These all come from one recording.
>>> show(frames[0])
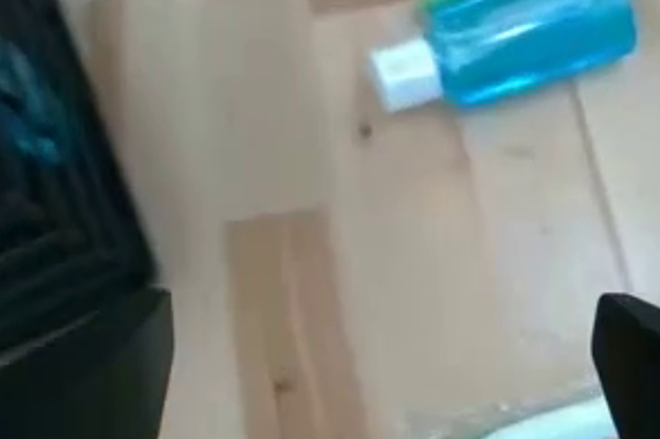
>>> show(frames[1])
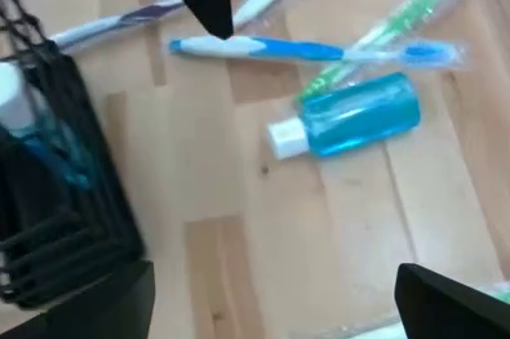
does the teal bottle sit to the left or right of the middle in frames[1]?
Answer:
right
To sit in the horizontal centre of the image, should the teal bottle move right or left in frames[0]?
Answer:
left
